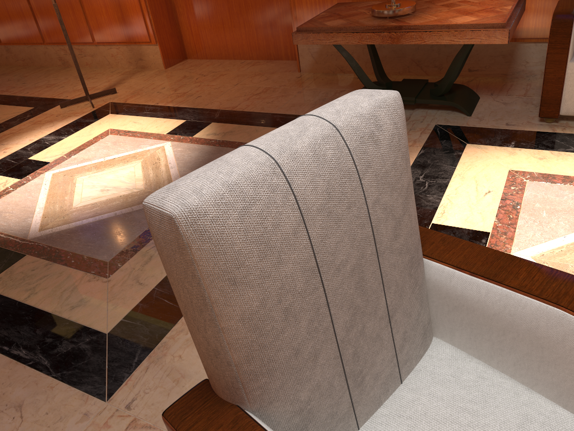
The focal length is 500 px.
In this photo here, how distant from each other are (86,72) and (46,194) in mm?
2833

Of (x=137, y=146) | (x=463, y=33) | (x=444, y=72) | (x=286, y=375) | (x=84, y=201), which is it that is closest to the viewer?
(x=286, y=375)

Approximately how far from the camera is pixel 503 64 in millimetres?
3505

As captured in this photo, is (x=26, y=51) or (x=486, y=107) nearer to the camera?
(x=486, y=107)

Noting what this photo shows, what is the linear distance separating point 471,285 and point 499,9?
2.30 metres

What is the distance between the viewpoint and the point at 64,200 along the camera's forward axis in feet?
9.41

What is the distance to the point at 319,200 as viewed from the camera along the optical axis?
831 mm

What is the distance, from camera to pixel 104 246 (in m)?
2.40

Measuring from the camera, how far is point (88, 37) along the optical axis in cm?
521

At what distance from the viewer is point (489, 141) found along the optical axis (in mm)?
2764

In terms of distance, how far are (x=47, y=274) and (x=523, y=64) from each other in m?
3.24

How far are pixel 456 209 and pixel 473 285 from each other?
128 cm

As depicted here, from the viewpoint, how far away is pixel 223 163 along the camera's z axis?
2.58 feet

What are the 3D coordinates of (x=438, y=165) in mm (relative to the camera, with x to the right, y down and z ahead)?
(794, -156, 2610)

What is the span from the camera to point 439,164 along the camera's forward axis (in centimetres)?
262

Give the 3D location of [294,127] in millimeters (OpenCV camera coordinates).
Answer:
(12, -120, 871)

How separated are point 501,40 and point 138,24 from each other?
137 inches

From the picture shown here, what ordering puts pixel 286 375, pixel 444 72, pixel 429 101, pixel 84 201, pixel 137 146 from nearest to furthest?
pixel 286 375
pixel 84 201
pixel 429 101
pixel 137 146
pixel 444 72

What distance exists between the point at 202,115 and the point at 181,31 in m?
1.78

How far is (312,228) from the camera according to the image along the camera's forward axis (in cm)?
83

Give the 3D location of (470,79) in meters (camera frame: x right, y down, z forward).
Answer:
(1.33, -0.84, 3.61)

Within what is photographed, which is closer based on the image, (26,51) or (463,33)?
(463,33)

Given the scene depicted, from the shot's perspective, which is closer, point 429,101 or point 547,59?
point 547,59
